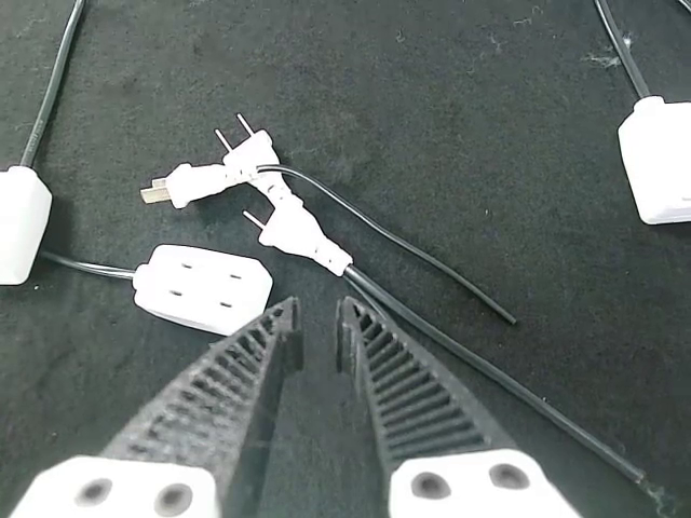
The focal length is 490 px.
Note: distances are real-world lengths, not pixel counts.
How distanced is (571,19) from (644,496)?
0.738ft

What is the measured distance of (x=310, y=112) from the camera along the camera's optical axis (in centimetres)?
24.7

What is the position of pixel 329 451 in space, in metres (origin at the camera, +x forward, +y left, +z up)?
(0.187, 0.004, -0.076)

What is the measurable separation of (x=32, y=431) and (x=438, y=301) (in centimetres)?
17.3

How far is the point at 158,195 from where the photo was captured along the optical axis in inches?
8.75

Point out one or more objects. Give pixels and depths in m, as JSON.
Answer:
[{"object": "white outlet socket", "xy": [203, 285], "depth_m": 0.195}]

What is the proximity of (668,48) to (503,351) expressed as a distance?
180mm

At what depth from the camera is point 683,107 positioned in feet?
0.69

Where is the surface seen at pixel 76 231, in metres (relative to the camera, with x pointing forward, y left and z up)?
(0.232, 0.124, 0.010)

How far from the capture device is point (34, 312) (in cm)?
21.8

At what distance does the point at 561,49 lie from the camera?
0.821 ft

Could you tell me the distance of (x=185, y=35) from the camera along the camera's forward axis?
274 mm

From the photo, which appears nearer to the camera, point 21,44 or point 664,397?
point 664,397

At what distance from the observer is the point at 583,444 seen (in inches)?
7.15

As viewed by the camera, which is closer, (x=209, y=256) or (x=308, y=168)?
(x=209, y=256)

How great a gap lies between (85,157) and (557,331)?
0.769ft

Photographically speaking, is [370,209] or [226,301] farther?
[370,209]

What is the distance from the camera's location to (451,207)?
0.728ft
